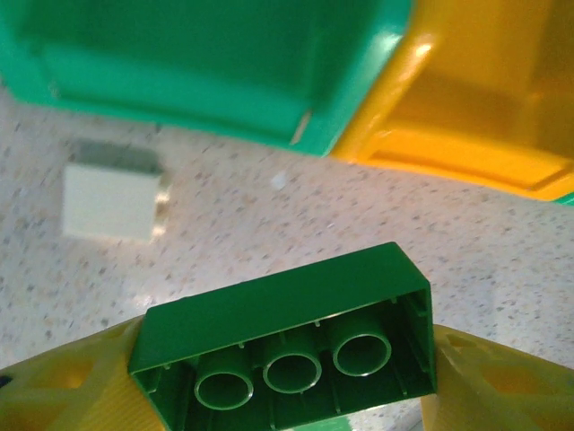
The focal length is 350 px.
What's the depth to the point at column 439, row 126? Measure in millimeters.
The range from the camera to the point at column 439, row 126 is 141 mm.
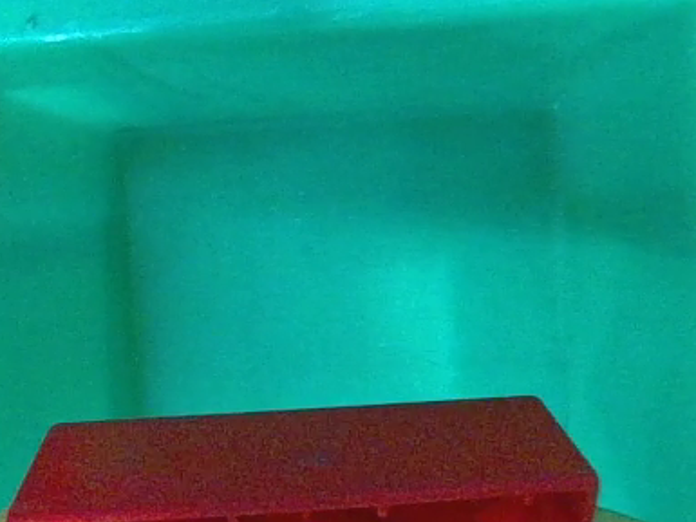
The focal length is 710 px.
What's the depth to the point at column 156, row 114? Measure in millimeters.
The range from the camera to the point at column 156, row 114 is 144 mm.
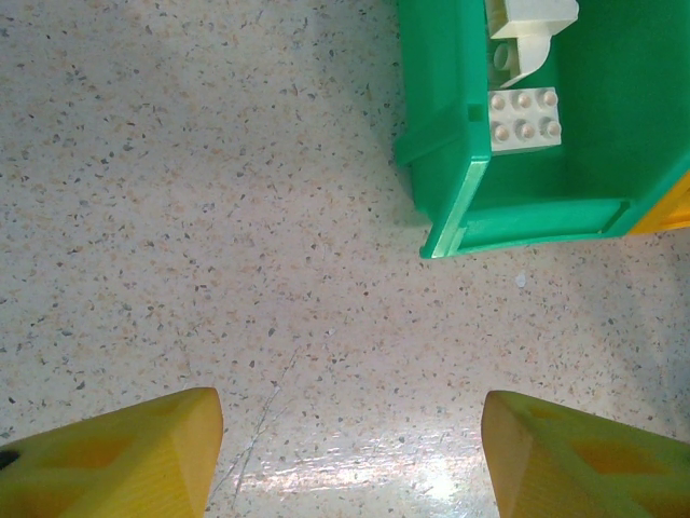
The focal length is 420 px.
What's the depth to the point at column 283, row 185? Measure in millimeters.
The range from the camera to the point at column 283, row 185 is 217 mm.
